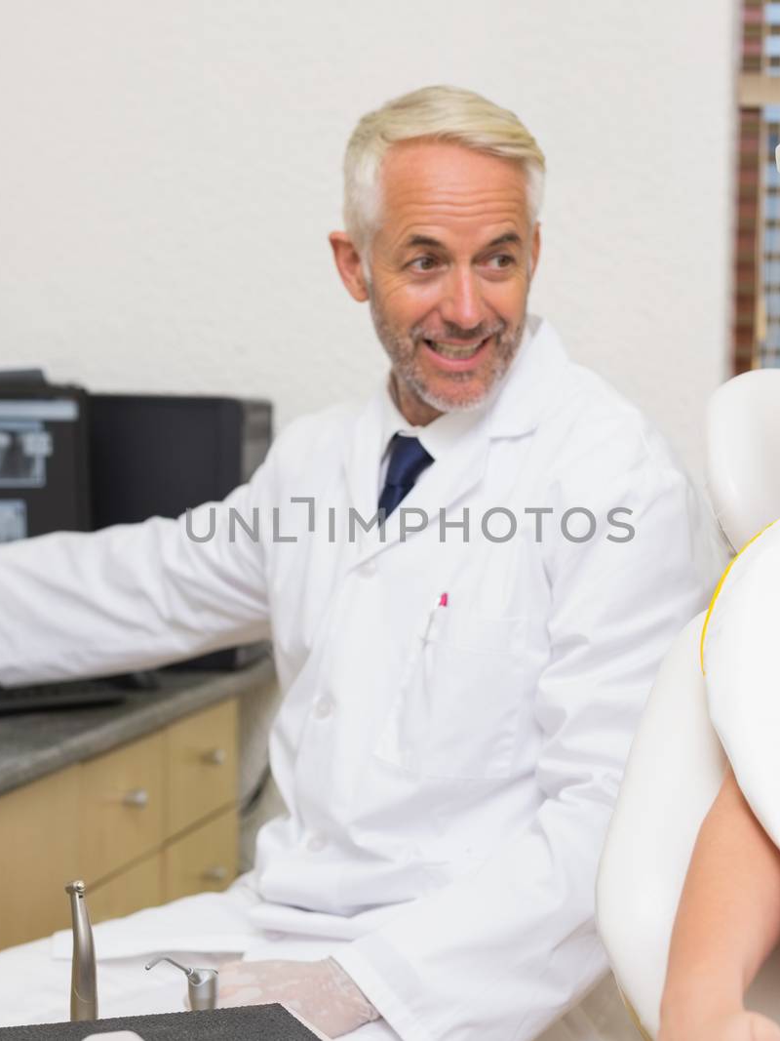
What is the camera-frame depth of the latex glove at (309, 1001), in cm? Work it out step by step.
Edge pixels: (219, 1005), (369, 1001)
Real size across the view: about 14.9 cm
Apparent size = sqrt((369 - 219)^2 + (1005 - 1001)^2) = 150 px
Focal length: about 1390 px
Depth = focal length * real size / apparent size = 1390 * 14.9 / 150 = 138.1 cm
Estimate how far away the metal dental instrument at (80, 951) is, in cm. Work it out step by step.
Edge pixels: (80, 879), (84, 1021)
Real size across the view: about 11.8 cm
Apparent size = sqrt((84 - 80)^2 + (1021 - 879)^2) = 142 px
Depth = focal length * real size / apparent size = 1390 * 11.8 / 142 = 115.5 cm
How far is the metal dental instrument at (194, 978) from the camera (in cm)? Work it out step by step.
Edge pixels: (145, 969), (218, 988)
Real size across the view: about 6.1 cm
Apparent size = sqrt((218 - 145)^2 + (988 - 969)^2) = 75 px
Depth = focal length * real size / apparent size = 1390 * 6.1 / 75 = 113.1 cm
